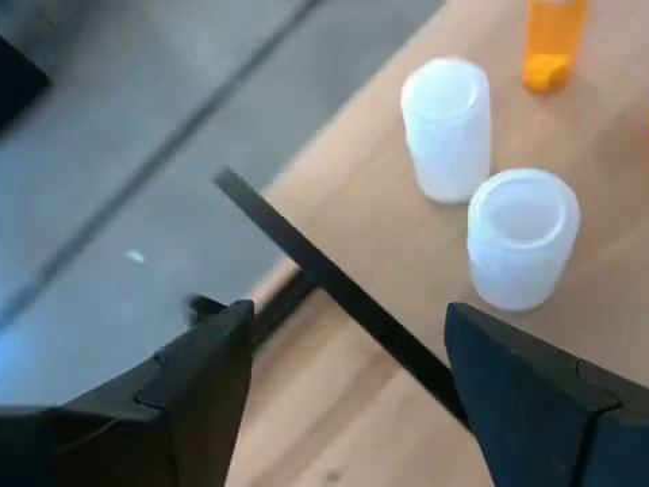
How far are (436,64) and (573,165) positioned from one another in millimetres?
84

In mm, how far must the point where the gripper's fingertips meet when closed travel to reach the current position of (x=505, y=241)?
57

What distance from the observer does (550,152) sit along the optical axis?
7.98 inches

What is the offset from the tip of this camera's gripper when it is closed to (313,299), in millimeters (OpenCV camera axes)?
(-19, 29, 273)

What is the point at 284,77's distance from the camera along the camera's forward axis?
156.9 cm

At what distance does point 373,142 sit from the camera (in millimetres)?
237

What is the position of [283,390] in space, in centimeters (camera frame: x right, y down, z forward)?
(-3.5, 12.2, 36.4)

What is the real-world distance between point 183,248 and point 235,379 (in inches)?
55.63

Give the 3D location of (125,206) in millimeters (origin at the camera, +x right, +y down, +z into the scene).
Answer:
(-729, -136, 1587)

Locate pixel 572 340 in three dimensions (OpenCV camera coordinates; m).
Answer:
(0.097, 0.038, 0.171)

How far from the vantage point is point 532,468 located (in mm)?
73

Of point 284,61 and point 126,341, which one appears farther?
point 284,61

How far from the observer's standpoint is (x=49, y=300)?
1.526 m

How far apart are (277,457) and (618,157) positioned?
1.008ft

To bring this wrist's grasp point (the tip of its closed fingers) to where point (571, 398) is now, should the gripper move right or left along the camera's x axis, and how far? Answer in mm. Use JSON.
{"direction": "right", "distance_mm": 27}

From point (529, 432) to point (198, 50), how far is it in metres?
2.008

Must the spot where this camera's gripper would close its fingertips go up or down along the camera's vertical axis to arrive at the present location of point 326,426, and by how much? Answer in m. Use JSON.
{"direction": "down", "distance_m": 0.124}

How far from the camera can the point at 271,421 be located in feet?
1.173

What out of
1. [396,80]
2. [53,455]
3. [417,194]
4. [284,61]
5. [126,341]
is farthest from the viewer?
[284,61]

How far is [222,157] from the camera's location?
152.2 cm

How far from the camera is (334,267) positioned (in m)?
0.215

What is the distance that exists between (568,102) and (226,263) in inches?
48.46

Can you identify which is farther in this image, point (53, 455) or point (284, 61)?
point (284, 61)

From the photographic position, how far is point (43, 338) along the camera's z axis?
1.466 meters

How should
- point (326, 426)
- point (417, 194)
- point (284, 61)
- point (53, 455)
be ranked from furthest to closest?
point (284, 61)
point (326, 426)
point (417, 194)
point (53, 455)

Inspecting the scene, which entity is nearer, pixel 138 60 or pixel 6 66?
pixel 6 66

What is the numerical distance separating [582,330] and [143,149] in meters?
1.756
